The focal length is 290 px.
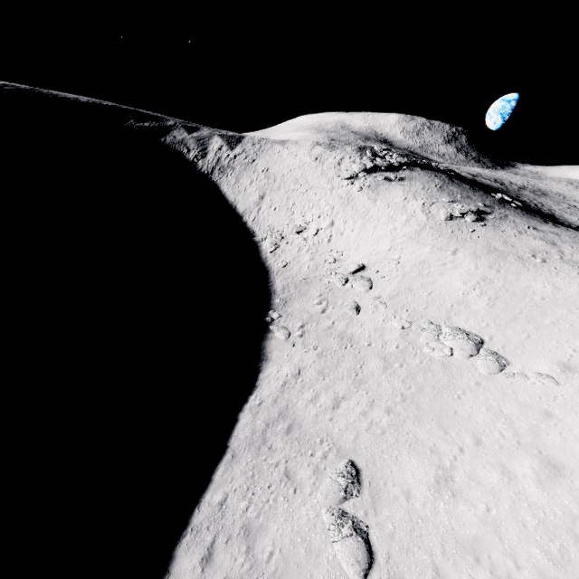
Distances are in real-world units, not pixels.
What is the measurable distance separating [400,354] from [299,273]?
41.9 feet

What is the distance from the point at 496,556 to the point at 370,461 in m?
3.94

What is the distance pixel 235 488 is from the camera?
989 cm

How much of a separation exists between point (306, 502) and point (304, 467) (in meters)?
1.30

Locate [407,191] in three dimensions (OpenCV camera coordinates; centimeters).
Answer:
(1342, -1116, 3291)

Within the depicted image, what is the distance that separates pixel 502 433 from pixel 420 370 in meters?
4.29

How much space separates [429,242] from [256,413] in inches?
845

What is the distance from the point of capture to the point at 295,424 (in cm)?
1262

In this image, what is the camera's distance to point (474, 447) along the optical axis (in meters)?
10.4

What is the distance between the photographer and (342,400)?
1368 centimetres

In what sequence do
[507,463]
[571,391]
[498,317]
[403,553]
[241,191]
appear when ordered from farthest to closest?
1. [241,191]
2. [498,317]
3. [571,391]
4. [507,463]
5. [403,553]

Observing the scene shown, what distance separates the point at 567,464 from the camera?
9.13 meters

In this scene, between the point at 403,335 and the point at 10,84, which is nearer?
the point at 403,335

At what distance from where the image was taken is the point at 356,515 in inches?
347

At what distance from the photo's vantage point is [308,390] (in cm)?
1459

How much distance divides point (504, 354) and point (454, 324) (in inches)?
129

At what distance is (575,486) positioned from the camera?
8.53 metres

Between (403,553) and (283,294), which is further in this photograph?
(283,294)

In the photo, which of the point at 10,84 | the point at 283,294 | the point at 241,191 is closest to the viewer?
the point at 283,294

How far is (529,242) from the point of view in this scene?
23.9 m

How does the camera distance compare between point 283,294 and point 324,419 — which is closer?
point 324,419

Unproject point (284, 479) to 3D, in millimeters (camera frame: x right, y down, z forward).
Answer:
(-174, 6665, 10133)

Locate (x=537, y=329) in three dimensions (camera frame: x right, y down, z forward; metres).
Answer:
(13.17, 2.13, 15.35)
